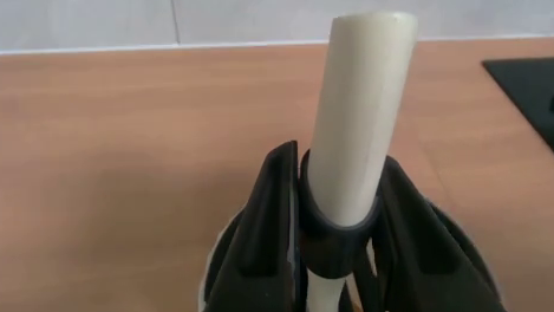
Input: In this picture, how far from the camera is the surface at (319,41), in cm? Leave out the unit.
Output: 70.7
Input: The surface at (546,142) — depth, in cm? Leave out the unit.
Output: 56.8
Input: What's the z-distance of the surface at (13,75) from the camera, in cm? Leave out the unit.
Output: 54.7
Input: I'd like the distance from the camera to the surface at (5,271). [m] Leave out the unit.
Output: 0.363
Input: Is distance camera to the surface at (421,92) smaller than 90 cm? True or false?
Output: true
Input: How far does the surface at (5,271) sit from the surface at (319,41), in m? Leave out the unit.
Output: 0.573
